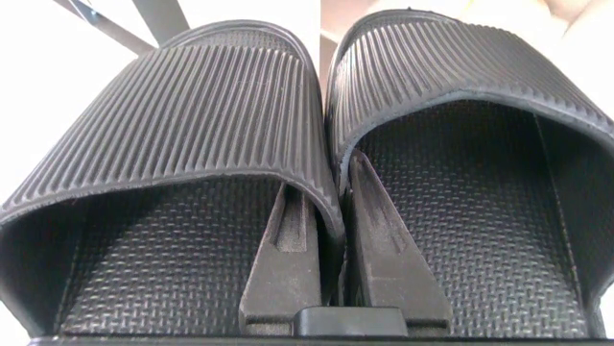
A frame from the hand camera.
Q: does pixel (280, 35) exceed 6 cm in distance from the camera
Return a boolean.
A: True
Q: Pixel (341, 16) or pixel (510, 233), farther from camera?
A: Pixel (341, 16)
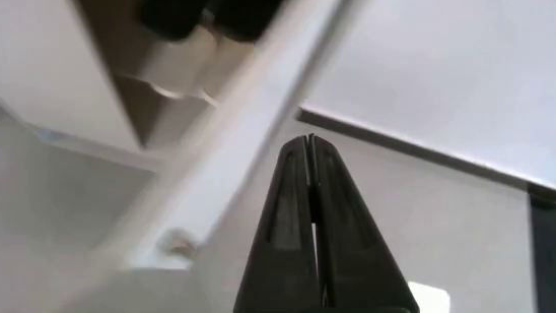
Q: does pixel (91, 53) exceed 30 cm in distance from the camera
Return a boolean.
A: True
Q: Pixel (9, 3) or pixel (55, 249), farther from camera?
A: Pixel (55, 249)
